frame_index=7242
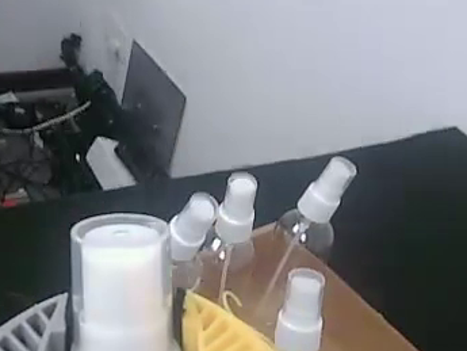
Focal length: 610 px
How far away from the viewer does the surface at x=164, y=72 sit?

around 4.4 ft

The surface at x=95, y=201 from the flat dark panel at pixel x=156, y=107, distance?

around 2.9 ft

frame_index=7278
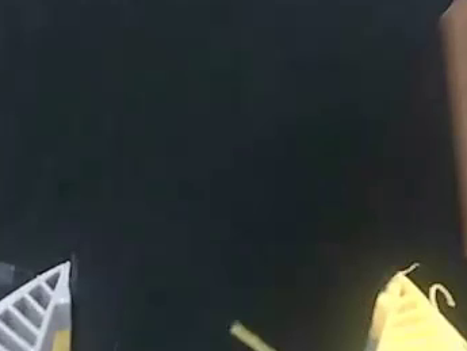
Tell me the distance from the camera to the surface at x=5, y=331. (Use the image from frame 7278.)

around 0.3 ft

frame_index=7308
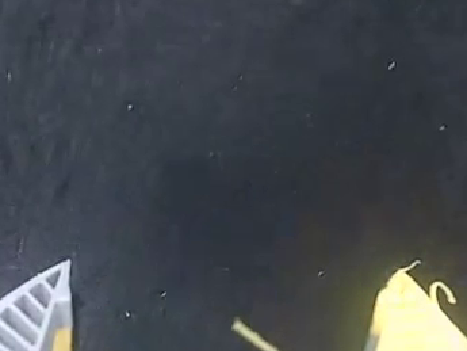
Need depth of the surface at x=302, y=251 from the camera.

around 0.6 ft

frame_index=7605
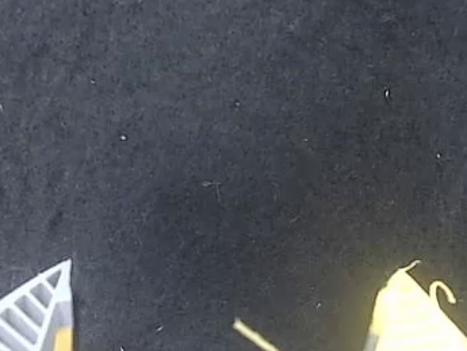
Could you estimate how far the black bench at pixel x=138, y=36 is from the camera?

around 0.6 ft

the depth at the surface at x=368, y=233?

around 0.6 ft

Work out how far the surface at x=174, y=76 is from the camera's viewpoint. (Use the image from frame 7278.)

around 1.1 ft

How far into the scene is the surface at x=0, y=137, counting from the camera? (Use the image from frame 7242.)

around 5.3 ft

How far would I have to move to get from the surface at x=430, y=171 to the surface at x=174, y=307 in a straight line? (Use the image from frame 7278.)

around 0.5 ft

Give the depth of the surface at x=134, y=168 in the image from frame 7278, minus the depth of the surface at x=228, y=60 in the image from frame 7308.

0.4 ft

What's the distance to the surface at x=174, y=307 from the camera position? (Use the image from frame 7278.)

around 1.0 ft

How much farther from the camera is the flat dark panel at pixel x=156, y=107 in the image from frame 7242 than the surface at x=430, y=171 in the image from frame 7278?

3.4 ft

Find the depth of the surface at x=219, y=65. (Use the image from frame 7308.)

around 0.6 ft

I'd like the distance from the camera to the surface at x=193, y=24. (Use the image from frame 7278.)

around 1.1 ft

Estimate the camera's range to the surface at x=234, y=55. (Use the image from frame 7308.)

around 0.6 ft

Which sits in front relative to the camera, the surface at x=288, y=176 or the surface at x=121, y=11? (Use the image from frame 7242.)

the surface at x=288, y=176

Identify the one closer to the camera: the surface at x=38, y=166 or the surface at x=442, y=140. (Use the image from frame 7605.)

the surface at x=38, y=166

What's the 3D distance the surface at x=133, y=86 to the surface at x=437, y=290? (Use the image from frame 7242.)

around 3.5 ft

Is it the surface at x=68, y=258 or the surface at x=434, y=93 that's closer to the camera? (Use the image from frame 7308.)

the surface at x=68, y=258

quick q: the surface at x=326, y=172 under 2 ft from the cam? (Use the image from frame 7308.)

yes

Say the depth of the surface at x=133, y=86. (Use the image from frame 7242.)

around 4.9 ft

